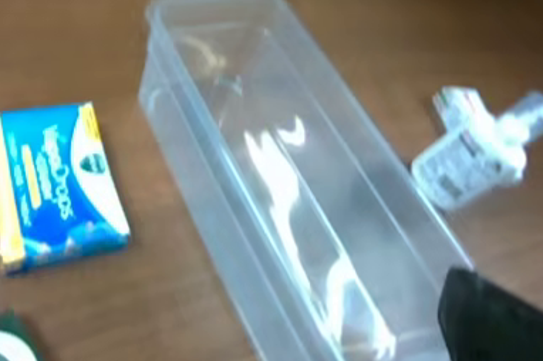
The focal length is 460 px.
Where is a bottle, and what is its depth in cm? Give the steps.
Pixel: (472, 162)
Endpoints: (474, 116), (503, 185)
Span in the image = sqrt((503 - 474)^2 + (185 - 116)^2) = 75 px
Physical span: about 6.7 cm
Distance = focal length * physical span / span in the image = 460 * 6.7 / 75 = 41.1 cm
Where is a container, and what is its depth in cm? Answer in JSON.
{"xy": [334, 248], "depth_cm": 39.4}
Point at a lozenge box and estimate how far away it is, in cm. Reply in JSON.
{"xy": [58, 212], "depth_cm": 30.6}
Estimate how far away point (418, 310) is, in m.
0.351
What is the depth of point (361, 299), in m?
0.374
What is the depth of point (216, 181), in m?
0.308
